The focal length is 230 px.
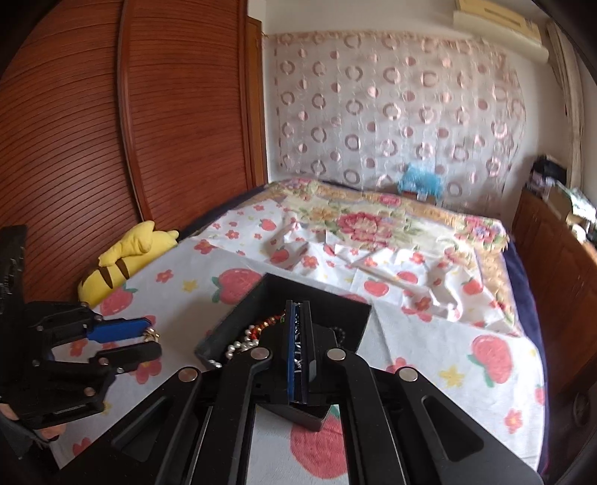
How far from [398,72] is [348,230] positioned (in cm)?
147.9

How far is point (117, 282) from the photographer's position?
48.1cm

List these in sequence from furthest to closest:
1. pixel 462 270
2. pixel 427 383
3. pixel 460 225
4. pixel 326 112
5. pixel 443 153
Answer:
pixel 326 112 > pixel 443 153 > pixel 460 225 > pixel 462 270 > pixel 427 383

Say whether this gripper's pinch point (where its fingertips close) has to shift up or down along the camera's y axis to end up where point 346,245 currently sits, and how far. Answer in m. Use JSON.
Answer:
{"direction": "up", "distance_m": 0.062}

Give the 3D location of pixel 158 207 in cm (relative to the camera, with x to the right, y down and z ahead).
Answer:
(-58.6, -18.5, 82.9)

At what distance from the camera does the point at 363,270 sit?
0.751 meters

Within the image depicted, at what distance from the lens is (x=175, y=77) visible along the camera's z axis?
659 millimetres

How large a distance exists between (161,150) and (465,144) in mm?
2040

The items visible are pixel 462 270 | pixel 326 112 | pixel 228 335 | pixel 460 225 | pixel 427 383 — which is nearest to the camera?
pixel 427 383

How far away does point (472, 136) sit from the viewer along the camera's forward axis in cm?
125.6

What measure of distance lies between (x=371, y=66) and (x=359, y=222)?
1427 mm

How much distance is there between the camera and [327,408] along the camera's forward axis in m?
0.142

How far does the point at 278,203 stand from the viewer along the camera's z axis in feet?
3.771

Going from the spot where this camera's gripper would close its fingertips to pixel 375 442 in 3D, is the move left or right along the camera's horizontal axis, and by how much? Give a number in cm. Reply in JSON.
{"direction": "right", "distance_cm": 1.9}

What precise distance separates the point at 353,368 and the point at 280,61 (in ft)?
7.866

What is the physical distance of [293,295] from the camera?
0.257 metres

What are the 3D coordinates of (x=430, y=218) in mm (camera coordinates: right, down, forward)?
(703, -174, 1069)

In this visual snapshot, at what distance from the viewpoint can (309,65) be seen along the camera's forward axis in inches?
60.70

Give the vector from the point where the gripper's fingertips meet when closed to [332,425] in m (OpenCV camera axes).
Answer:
(0.032, 0.126, 0.040)

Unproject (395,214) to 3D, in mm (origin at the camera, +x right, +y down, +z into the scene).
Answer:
(512, -193, 1115)

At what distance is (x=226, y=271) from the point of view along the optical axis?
36.4 centimetres

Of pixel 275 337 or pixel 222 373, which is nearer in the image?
pixel 222 373

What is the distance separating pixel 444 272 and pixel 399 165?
1.379 m

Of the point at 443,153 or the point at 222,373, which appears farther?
the point at 443,153

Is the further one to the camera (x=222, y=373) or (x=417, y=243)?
(x=417, y=243)

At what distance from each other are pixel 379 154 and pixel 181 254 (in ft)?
6.054

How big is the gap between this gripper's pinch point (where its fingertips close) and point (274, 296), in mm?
144
